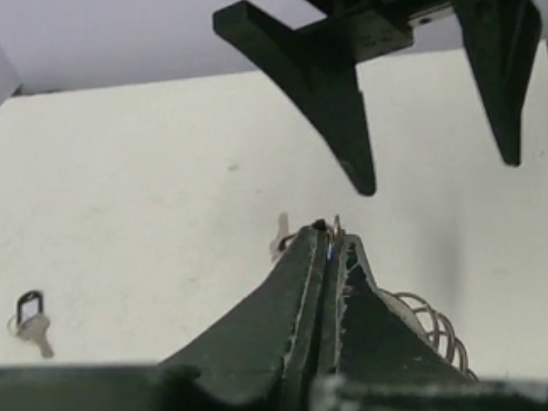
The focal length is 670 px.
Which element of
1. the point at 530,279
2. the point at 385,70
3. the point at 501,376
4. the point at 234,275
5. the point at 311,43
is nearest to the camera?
the point at 311,43

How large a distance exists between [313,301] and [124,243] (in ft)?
1.82

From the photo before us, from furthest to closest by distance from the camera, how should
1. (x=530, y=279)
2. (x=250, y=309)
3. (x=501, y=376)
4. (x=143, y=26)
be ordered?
(x=143, y=26) → (x=530, y=279) → (x=501, y=376) → (x=250, y=309)

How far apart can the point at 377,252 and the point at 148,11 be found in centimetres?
48.8

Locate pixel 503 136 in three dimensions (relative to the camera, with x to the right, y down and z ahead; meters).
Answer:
(0.106, -0.032, 0.298)

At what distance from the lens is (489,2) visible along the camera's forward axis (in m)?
0.27

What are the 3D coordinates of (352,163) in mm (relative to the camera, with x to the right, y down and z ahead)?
(40, -21, 341)

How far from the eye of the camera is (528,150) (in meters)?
0.58

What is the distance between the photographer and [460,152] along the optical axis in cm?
60.2

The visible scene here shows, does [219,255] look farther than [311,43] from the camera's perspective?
Yes

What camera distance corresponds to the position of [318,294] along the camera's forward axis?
0.343 ft

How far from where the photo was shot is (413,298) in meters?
0.50

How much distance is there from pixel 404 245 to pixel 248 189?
0.18m

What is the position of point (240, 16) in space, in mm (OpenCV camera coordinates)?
(-15, -85, 299)

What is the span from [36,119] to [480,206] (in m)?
0.58

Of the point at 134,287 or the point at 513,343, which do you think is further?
the point at 134,287

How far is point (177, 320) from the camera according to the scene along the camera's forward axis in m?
0.55

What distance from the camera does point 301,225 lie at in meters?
0.59

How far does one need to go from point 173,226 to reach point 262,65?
13.34 inches

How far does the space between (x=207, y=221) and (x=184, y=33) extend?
34.0cm

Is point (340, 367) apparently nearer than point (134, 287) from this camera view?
Yes

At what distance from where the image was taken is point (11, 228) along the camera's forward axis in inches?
27.78

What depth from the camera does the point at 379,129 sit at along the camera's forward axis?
66.0cm
